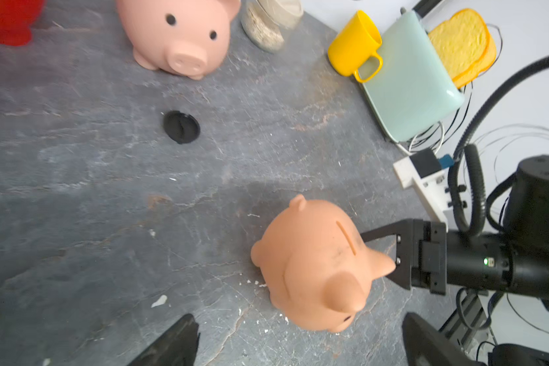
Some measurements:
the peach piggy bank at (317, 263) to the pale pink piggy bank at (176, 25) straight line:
225 millimeters
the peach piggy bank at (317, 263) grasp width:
91 millimeters
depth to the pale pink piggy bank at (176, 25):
195 millimeters
